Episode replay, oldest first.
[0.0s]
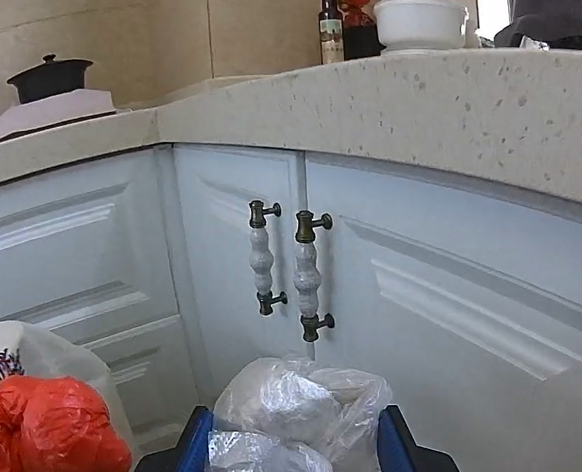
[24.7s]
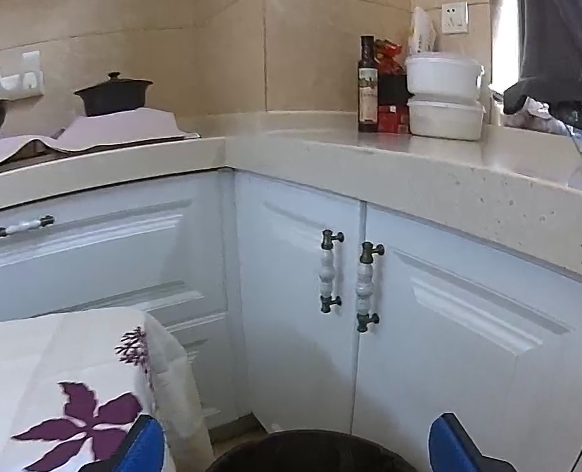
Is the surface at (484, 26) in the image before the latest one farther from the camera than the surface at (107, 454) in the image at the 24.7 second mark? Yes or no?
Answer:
Yes
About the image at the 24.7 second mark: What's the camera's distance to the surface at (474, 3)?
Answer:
34.5 inches
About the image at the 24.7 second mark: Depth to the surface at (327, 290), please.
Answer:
22.4 inches
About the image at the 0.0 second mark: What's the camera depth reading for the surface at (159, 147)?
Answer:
27.0 inches
